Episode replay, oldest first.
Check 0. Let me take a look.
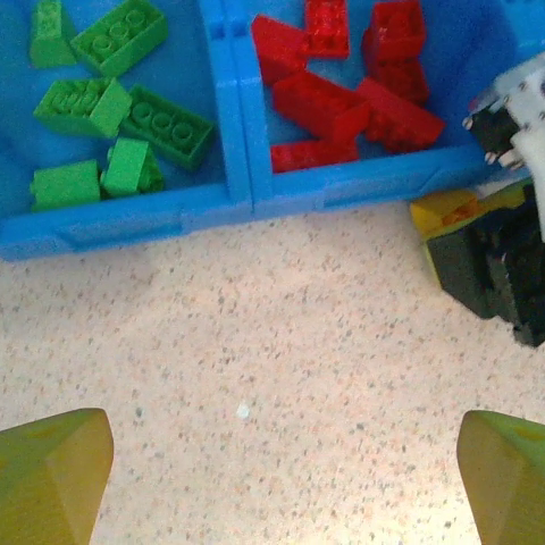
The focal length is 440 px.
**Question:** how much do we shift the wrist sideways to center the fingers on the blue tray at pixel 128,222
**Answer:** Left by 8.7 centimeters

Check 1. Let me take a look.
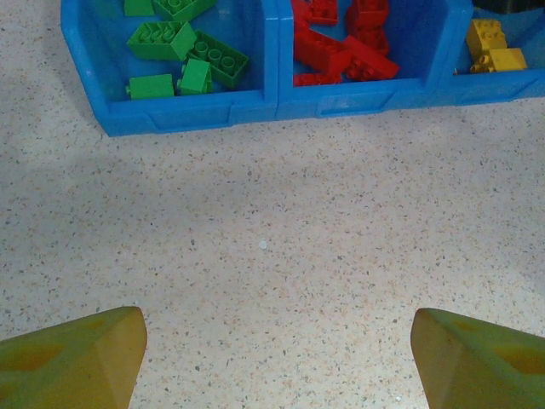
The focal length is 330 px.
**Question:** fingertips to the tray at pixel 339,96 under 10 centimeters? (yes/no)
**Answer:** No

